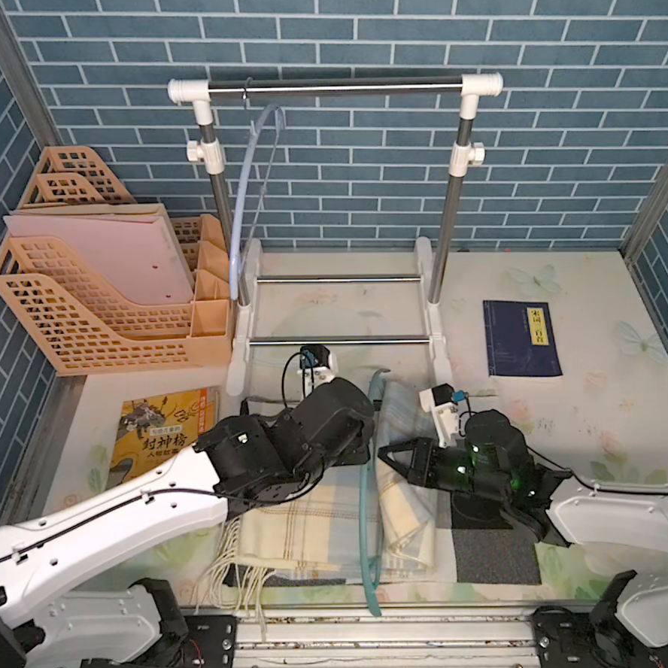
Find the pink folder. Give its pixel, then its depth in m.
(135, 259), 0.917 m
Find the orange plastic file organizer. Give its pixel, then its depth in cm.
(77, 324), 91.5 cm
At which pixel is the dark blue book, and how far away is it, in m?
(521, 337), 1.087 m
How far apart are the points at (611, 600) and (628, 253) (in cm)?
82.4
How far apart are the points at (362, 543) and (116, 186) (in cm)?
80.9
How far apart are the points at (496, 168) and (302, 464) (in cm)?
79.0
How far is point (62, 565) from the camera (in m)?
0.42
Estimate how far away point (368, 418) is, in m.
0.55
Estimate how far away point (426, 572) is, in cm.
79.3
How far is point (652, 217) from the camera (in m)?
1.19
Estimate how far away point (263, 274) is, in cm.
119.0
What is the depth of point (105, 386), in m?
1.01
